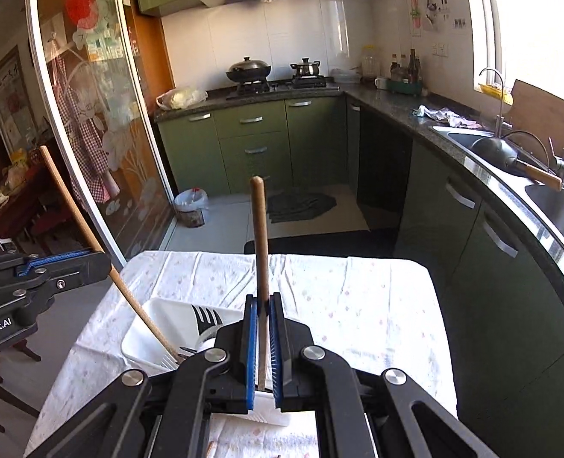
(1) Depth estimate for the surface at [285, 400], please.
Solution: 6.5 cm or so.
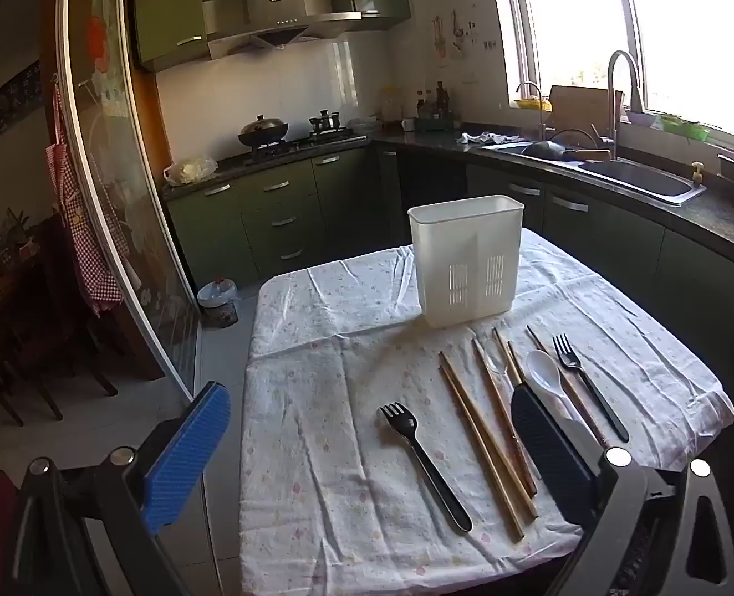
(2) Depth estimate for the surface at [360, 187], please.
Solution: 201.3 cm or so.
